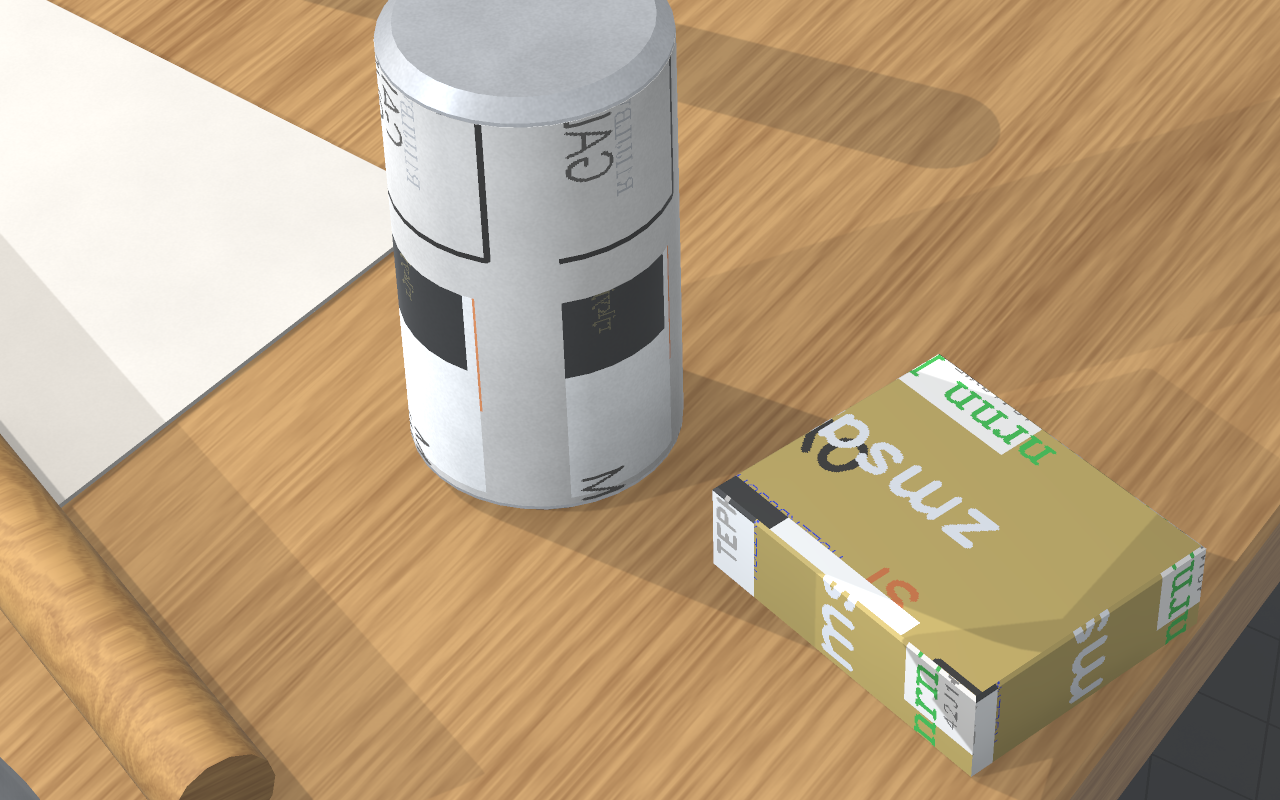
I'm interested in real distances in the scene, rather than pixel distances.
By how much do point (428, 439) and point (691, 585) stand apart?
72mm

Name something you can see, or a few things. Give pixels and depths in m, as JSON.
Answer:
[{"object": "box", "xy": [957, 561], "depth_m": 0.744}]

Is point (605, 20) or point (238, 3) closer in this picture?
point (605, 20)

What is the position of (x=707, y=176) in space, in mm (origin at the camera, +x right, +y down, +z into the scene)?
(18, -59, 886)

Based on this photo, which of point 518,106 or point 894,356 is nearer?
point 518,106

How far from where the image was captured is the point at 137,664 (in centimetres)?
72.5

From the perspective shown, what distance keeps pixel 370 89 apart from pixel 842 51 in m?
0.130

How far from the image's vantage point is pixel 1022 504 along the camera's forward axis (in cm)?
75.7

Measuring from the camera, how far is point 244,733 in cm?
71.8

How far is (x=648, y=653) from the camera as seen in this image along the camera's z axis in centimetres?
76.0

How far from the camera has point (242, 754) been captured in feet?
2.320

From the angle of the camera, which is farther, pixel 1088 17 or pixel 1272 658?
pixel 1272 658

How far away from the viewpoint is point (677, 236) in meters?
0.769

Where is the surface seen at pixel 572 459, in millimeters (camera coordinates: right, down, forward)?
(-16, 14, 780)

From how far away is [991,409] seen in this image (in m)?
0.780

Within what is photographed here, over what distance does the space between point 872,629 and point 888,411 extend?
66 millimetres

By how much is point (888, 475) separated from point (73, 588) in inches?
7.25

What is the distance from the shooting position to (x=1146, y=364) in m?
0.828
